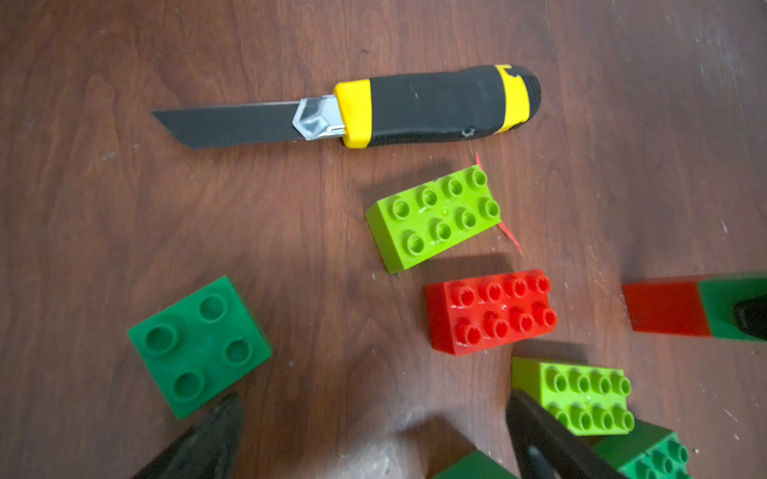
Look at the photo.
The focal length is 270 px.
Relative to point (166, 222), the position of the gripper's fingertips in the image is lower.
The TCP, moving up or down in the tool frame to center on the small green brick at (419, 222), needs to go 41 mm up.
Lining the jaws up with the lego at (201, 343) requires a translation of 59 mm to the left and 21 mm up.
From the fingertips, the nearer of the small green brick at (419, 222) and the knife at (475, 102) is the small green brick.
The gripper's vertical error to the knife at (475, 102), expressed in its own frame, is 88 mm up.
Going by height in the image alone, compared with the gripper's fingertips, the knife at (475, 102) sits higher.
